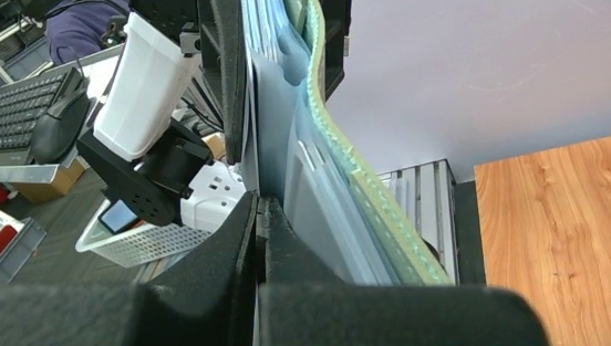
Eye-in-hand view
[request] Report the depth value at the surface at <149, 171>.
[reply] About 0.461 m.
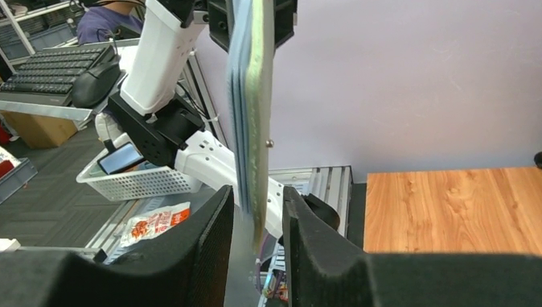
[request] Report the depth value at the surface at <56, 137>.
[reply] About 3.596 m.
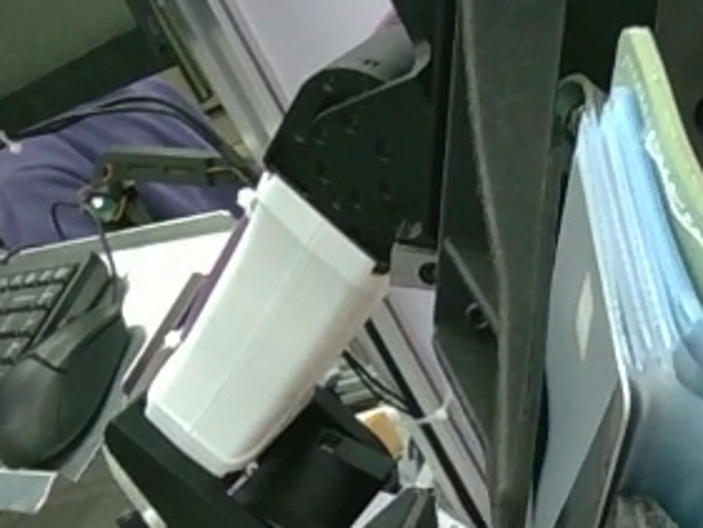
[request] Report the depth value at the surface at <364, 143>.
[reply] About 0.338 m.
